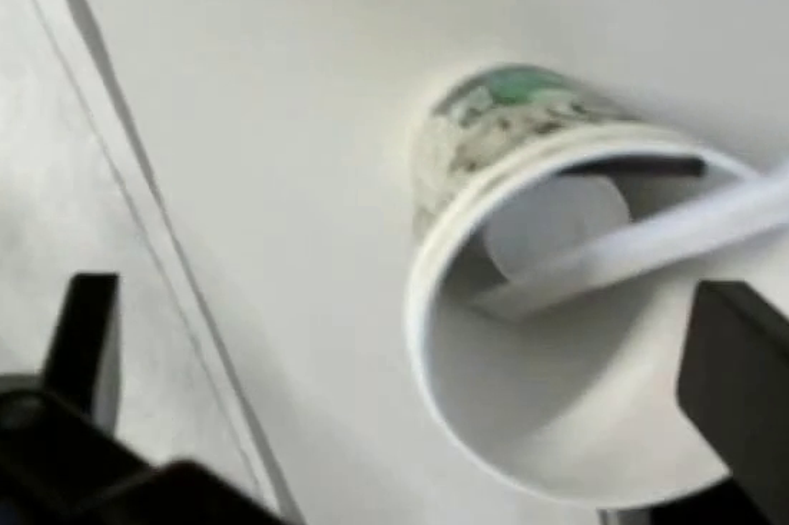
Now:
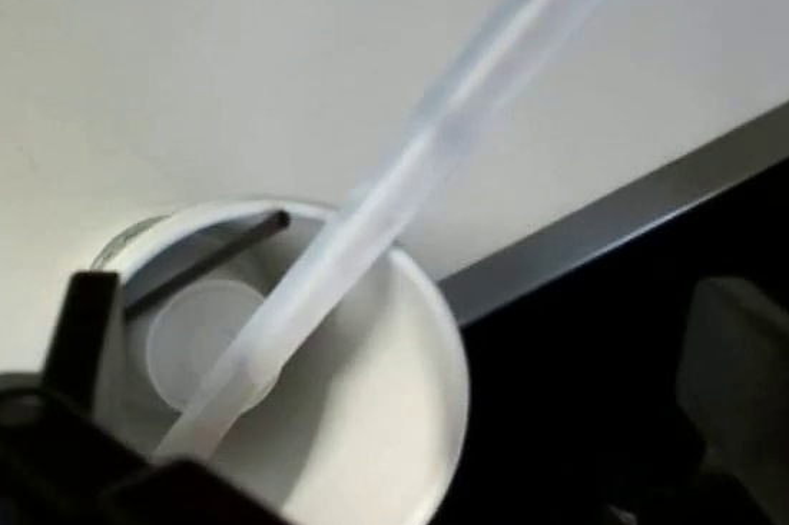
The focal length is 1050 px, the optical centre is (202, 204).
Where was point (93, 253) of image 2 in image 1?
[439, 94]
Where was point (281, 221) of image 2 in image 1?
[696, 167]
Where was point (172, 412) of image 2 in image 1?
[499, 276]
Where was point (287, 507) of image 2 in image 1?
[585, 391]
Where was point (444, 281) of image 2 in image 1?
hidden
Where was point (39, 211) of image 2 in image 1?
[402, 29]
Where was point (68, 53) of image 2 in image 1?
out of view
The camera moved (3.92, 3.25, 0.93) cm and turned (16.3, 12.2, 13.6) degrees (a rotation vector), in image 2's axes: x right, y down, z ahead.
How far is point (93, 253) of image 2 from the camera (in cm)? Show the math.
In image 1: (439, 94)
Lens distortion: small
Corrected for the turn = (439, 94) rotated by (-16.3, -12.2, -13.6) degrees = (216, 367)
Shift in x = 216 - 93 = 123 px
Pixels from centre = 216 - 202 = 14 px
Depth = (focal length * move right - pixels from centre * move ahead) / shift = (1050 * 3.92 - 14 * 0.93) / 123 = (4116 - 13.02) / 123 = 4102.98 / 123 = 33.4 cm
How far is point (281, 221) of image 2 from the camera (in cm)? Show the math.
In image 1: (696, 167)
Lens distortion: small
Corrected for the turn = (696, 167) rotated by (-16.3, -12.2, -13.6) degrees = (464, 376)
Shift in x = 464 - 281 = 183 px
Pixels from centre = 464 - 202 = 262 px
Depth = (focal length * move right - pixels from centre * move ahead) / shift = (1050 * 3.92 - 262 * 0.93) / 183 = (4116 - 243.66) / 183 = 3872.34 / 183 = 21.2 cm
